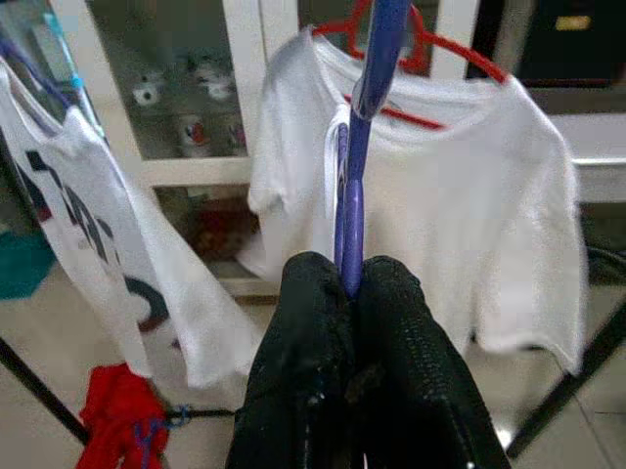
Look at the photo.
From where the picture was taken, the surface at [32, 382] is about 643 mm away.
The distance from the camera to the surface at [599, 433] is 763 mm.
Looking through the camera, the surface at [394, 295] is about 74 mm away.
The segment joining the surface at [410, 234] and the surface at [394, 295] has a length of 313 mm.
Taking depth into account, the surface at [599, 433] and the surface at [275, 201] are 779 mm apart.
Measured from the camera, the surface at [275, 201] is 513 mm away.
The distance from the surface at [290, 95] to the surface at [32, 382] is 633 mm.
